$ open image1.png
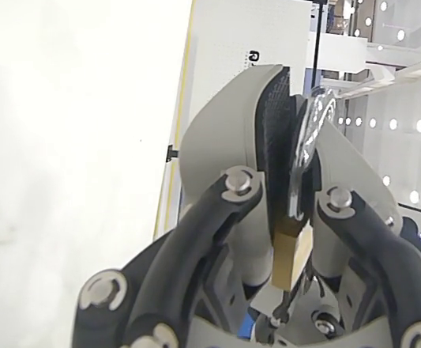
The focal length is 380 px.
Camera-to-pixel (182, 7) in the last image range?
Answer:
About 0.61m.
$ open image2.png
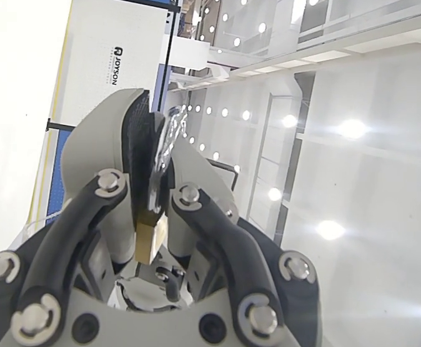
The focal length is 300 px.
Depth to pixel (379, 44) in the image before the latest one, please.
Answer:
About 8.50m.
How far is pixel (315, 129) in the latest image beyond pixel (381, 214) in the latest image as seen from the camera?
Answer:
About 1.41m.
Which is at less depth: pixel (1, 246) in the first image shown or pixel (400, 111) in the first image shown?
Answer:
Pixel (1, 246) in the first image shown.
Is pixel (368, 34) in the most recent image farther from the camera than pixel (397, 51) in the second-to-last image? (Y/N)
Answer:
N.
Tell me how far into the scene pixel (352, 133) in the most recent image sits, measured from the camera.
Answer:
About 7.80m.
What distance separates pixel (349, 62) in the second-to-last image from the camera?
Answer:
About 8.85m.
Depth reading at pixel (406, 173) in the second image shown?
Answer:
About 6.83m.
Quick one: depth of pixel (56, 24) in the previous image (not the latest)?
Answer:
About 0.30m.
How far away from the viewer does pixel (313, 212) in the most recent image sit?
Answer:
About 8.87m.
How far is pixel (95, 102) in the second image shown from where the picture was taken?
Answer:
About 2.93m.
